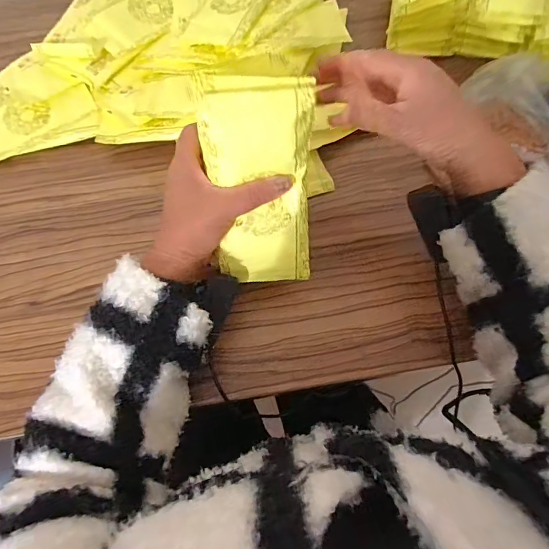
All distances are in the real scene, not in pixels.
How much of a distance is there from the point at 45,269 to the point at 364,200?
38.0 cm

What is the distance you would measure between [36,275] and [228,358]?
0.816 ft

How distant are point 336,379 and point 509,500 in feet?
0.602

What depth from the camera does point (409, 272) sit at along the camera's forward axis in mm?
409

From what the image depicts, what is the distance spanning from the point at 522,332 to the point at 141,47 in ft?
1.795

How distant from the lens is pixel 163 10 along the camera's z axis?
1.757 ft

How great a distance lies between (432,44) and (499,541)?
58.2cm

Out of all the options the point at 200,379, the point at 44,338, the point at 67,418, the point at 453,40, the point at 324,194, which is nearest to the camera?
the point at 67,418

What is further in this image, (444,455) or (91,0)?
(91,0)

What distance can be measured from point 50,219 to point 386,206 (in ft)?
1.306

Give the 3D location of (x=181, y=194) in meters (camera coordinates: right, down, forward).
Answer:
(-0.083, -0.070, 0.341)

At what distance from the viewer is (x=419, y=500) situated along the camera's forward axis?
7.34 inches

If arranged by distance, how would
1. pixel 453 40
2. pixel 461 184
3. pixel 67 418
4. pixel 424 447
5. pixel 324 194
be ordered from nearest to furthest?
pixel 424 447, pixel 67 418, pixel 461 184, pixel 324 194, pixel 453 40

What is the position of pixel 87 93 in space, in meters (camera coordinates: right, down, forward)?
(-0.248, -0.238, 0.507)

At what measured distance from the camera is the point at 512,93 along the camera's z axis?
1.575 ft

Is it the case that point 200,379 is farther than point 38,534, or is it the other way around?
point 200,379

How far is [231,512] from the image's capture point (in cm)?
18.3

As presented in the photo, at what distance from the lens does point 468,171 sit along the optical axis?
12.62 inches

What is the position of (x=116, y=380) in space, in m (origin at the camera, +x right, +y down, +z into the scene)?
(-0.126, 0.085, 0.300)

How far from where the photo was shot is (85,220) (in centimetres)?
46.6

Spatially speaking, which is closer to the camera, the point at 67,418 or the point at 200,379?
the point at 67,418

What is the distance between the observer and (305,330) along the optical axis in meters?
0.397

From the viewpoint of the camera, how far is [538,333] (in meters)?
0.325
